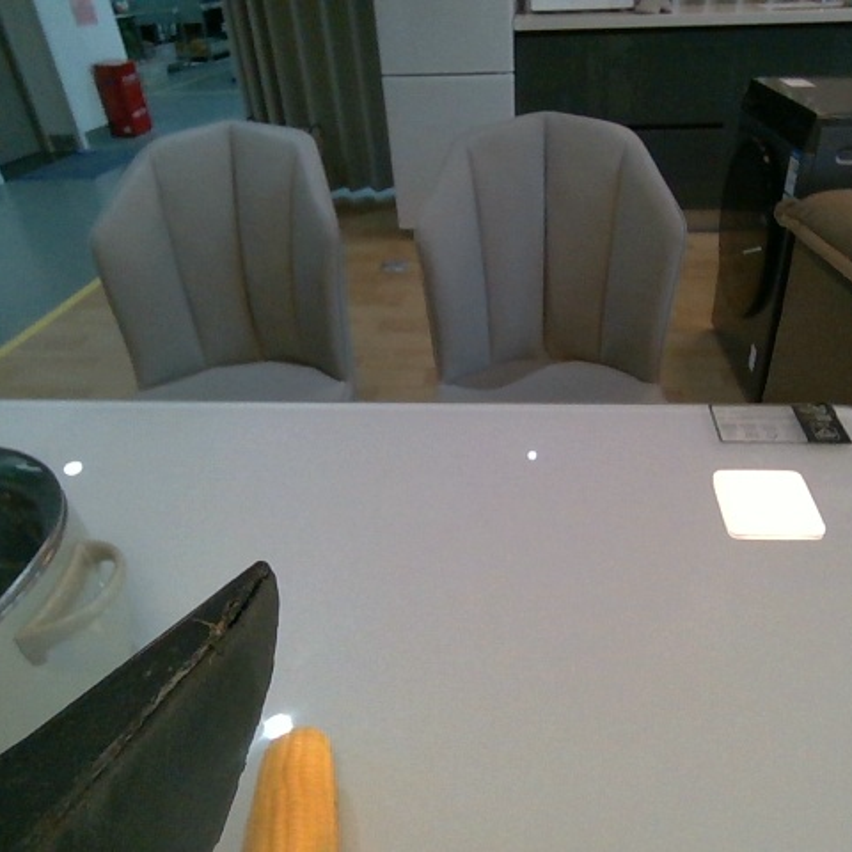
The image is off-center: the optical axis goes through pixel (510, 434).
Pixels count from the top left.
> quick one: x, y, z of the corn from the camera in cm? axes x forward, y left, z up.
(37.1, 11.4, -19.3)
